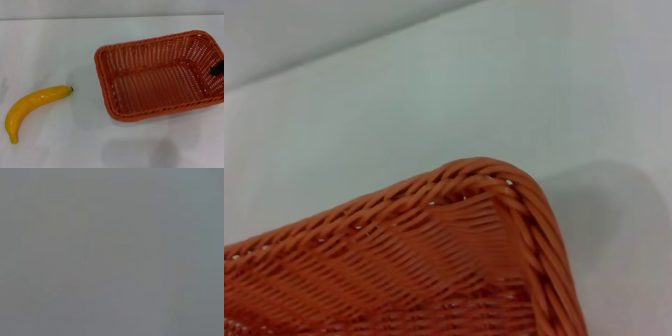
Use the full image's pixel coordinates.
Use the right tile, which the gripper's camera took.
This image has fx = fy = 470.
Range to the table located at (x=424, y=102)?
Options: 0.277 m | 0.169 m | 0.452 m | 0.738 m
0.452 m
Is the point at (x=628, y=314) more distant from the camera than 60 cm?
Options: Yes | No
No
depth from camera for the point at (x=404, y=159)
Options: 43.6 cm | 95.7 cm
43.6 cm
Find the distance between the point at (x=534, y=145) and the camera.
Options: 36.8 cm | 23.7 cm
36.8 cm
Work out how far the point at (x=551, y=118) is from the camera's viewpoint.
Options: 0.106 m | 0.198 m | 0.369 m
0.369 m
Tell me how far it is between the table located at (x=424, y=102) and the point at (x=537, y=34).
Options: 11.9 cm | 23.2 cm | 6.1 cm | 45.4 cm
11.9 cm
